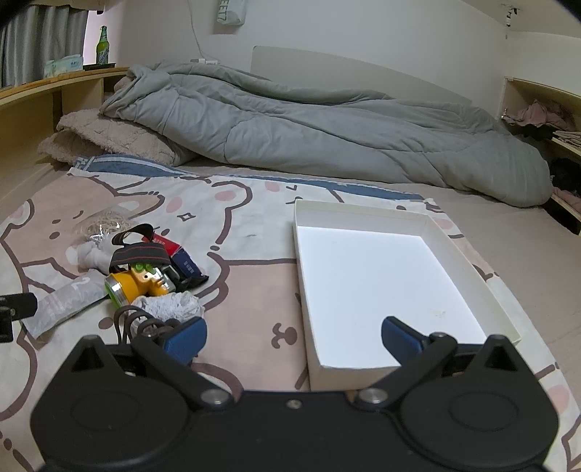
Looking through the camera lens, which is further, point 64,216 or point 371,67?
point 371,67

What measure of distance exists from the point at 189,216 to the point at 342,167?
18.44 inches

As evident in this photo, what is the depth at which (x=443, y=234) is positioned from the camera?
445mm

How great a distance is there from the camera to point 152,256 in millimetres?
276

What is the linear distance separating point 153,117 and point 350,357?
29.33 inches

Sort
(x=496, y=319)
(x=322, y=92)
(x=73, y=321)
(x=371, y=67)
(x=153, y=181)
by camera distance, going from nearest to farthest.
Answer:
(x=73, y=321) < (x=496, y=319) < (x=153, y=181) < (x=322, y=92) < (x=371, y=67)

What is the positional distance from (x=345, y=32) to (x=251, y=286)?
1269 millimetres

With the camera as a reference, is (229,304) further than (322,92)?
No

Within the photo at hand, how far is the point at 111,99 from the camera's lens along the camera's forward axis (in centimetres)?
52.4

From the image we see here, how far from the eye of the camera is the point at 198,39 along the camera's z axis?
92.5 cm

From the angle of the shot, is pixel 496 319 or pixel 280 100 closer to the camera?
pixel 496 319

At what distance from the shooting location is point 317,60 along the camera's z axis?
1023mm

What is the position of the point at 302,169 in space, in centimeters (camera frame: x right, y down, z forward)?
(1.6, -23.6, 74.8)

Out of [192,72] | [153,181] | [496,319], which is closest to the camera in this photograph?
[496,319]

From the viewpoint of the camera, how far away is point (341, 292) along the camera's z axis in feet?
1.171

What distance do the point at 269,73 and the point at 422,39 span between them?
81.0 cm

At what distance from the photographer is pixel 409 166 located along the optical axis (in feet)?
2.576

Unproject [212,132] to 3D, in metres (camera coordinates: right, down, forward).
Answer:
(-0.237, -0.335, 0.682)

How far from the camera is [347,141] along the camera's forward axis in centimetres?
76.3

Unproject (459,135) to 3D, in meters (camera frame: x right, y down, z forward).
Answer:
(0.669, -0.478, 0.893)

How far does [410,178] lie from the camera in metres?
0.804

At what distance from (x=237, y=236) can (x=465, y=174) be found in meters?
0.821

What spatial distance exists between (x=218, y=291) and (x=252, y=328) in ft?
0.242
